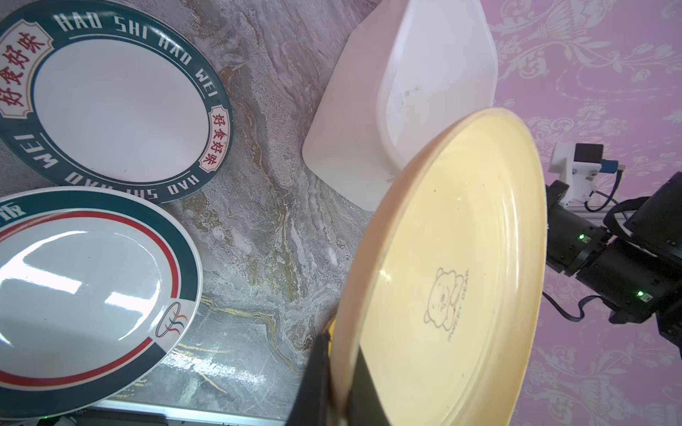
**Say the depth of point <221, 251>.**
I'd say 298 millimetres.

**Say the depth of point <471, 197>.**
I'd say 145 millimetres.

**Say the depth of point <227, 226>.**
I'd say 303 millimetres.

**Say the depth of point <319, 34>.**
I'd say 401 millimetres.

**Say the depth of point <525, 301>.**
I'd say 186 millimetres.

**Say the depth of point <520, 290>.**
I'd say 186 millimetres.

